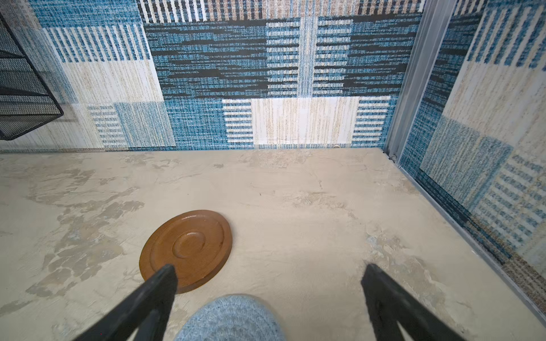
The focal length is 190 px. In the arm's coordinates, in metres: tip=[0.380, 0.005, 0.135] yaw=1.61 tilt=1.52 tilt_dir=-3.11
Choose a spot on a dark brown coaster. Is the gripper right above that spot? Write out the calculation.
Dark brown coaster: at (190, 243)
Spot straight below the gripper: below the image
Gap right in the image ≈ -0.103 m
Gap up in the image ≈ 0.117 m
Image right, in the arm's axes = (cos(yaw), sin(yaw)) = (cos(1.61), sin(1.61)) = (-0.039, 0.999)
Image up, in the arm's axes = (-sin(yaw), cos(yaw)) = (-0.999, -0.039)
Move = gap right · image right + gap up · image up = -0.103 · (-0.039, 0.999) + 0.117 · (-0.999, -0.039) = (-0.113, -0.107) m
Target = tip + move = (0.380, 0.005) + (-0.113, -0.107) = (0.267, -0.102) m
Distance to move = √((-0.113)² + (-0.107)²) = 0.156 m
Lined up (within 0.02 m)? 0.156 ≥ 0.02, so no
